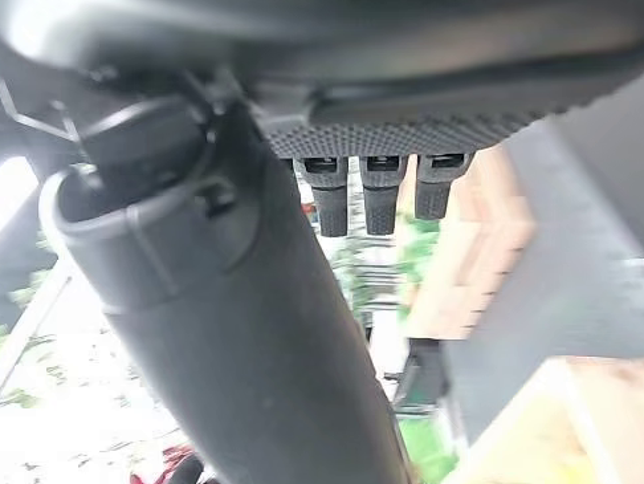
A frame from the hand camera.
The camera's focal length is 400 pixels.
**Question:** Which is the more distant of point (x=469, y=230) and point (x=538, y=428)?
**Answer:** That would be point (x=469, y=230).

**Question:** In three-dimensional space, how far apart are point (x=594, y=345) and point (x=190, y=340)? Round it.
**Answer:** About 0.61 metres, straight-line.

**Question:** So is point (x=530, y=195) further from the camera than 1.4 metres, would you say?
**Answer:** no

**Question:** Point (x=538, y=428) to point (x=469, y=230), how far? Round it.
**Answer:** About 0.31 metres, straight-line.

